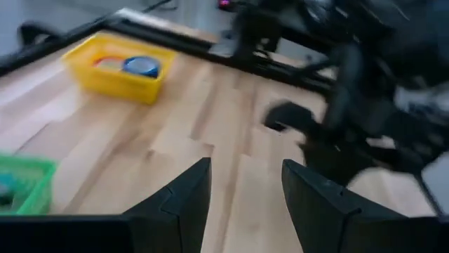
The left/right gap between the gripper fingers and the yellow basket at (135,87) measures 20.7cm left.
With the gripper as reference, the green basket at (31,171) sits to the left.
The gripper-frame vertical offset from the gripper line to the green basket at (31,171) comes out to 7.5cm down.
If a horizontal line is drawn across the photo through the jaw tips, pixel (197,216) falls below it.
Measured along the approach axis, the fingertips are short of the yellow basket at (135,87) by 38.7cm.
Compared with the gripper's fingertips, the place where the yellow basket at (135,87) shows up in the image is higher.
